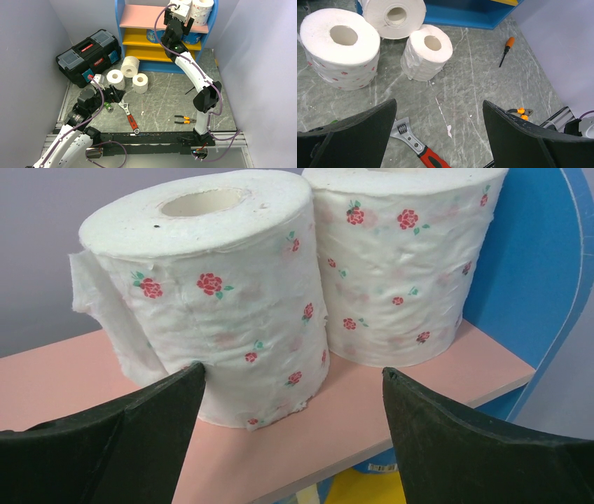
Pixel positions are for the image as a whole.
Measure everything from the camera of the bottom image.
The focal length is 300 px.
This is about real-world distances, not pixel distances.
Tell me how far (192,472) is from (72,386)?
5.04 inches

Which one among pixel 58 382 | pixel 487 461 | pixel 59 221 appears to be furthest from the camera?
pixel 59 221

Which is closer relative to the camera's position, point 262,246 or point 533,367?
point 262,246

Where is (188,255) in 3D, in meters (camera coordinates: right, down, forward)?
(-0.039, -0.027, 0.104)

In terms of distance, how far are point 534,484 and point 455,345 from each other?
7.05 inches

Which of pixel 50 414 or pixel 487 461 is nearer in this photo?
pixel 487 461

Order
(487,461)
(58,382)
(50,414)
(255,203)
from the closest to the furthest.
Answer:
(487,461) < (255,203) < (50,414) < (58,382)

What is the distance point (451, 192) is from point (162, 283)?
0.423 ft

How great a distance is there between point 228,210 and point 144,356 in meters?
0.08

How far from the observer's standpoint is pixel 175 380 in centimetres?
11.9

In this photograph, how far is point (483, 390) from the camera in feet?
0.62

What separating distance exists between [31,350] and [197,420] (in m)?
0.18

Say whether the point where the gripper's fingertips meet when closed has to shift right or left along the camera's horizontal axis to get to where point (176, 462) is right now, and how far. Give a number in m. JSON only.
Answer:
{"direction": "left", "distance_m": 0.044}

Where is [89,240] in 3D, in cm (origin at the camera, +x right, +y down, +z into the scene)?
(-8.4, -3.7, 11.9)

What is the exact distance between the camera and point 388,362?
0.20 meters

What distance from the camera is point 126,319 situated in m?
0.14

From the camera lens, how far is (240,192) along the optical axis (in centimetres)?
14.5

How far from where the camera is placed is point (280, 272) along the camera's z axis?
12.8 centimetres

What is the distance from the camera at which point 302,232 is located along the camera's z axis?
13.0 centimetres

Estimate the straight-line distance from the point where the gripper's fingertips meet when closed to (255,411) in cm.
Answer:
3.9

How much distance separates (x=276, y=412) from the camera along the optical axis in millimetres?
178

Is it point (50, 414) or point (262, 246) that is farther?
point (50, 414)

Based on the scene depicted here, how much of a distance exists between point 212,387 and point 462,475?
0.392 ft

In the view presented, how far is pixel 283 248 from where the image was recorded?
0.12 meters

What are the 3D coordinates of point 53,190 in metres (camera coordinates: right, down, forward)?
(-0.216, -0.124, 0.260)

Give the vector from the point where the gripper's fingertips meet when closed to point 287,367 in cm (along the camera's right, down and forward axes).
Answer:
(-0.3, -0.1, 1.2)

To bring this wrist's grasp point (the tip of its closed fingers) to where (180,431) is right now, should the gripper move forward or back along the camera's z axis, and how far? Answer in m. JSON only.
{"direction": "back", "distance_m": 0.028}
